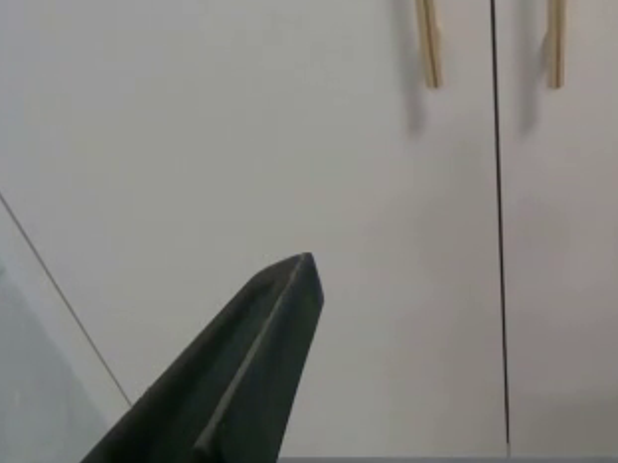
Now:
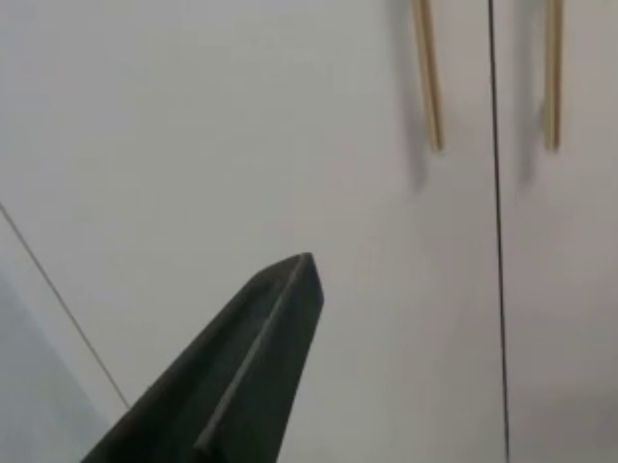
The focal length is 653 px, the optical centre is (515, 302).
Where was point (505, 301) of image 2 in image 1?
[505, 262]
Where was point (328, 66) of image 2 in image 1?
[317, 0]
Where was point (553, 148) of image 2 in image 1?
[555, 91]
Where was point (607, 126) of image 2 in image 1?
[612, 68]
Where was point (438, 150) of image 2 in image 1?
[433, 93]
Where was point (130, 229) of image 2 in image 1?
[111, 182]
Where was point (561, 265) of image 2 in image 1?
[563, 223]
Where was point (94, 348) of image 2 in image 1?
[77, 313]
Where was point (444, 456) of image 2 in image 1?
[441, 432]
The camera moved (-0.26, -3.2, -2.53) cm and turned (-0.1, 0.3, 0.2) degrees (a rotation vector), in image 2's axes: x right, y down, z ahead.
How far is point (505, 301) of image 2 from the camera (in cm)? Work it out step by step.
Same point in image 1: (505, 262)
Lens distortion: small
With the camera's turn undone = (505, 262) rotated by (0.1, -0.3, -0.2) degrees = (501, 261)
Parallax in y = 261 - 301 = -40 px
Pixels from centre = 261 - 302 = -41 px
Depth = (focal length * move down - pixels from centre * move ahead) / parallax = (653 * (-3.2) - (-41) * (-2.53)) / (-40) = (-2089.6 - 103.73) / (-40) = -2193.33 / (-40) = 54.8 cm
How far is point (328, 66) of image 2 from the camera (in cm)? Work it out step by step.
Same point in image 1: (317, 0)
Lens distortion: small
With the camera's turn undone = (317, 0) rotated by (0.1, -0.3, -0.2) degrees = (312, -1)
Parallax in y = -1 - 66 = -67 px
Pixels from centre = -1 - 302 = -303 px
Depth = (focal length * move down - pixels from centre * move ahead) / parallax = (653 * (-3.2) - (-303) * (-2.53)) / (-67) = (-2089.6 - 766.59) / (-67) = -2856.19 / (-67) = 42.6 cm
